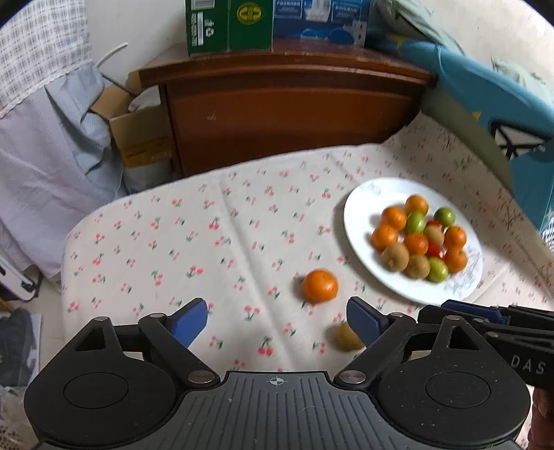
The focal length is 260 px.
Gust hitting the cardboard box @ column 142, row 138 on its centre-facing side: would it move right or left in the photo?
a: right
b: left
b
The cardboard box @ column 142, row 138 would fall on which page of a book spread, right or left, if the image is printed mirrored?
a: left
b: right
b
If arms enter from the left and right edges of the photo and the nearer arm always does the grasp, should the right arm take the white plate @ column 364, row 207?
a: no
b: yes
b
